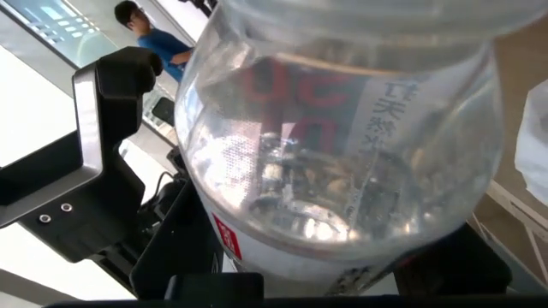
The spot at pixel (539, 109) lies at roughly 44 centimeters from the camera.
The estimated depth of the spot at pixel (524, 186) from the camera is 44 centimeters.
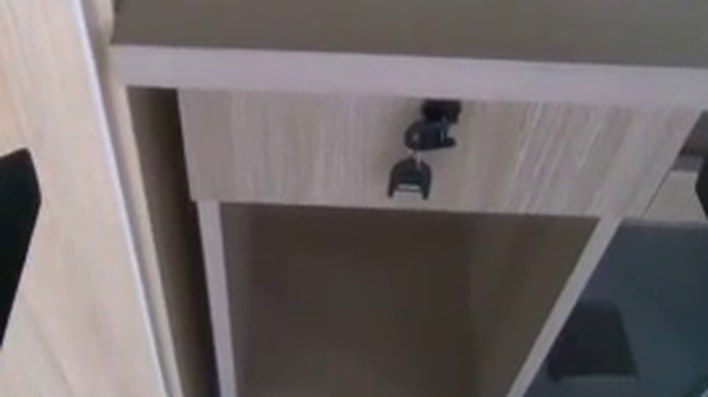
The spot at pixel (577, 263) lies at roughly 64 centimeters from the camera.
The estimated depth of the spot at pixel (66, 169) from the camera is 47 centimeters.
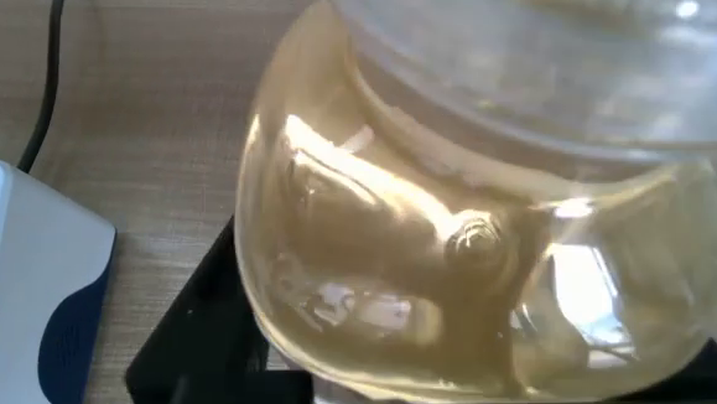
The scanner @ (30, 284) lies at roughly 14 centimeters from the camera.
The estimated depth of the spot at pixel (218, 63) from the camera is 24 centimeters.
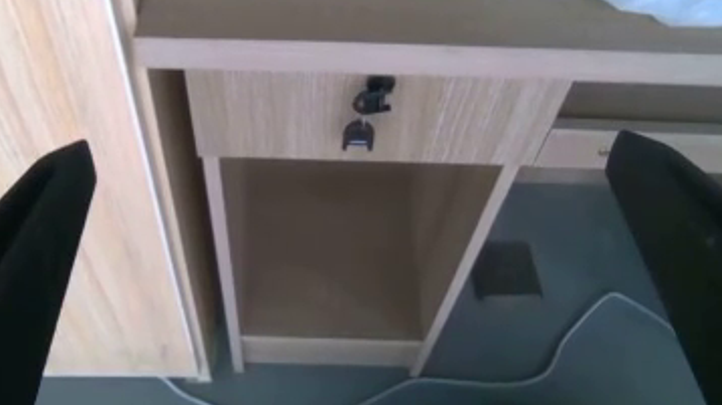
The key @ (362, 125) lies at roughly 50 centimeters from the camera.
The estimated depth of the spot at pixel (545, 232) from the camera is 122 centimeters.
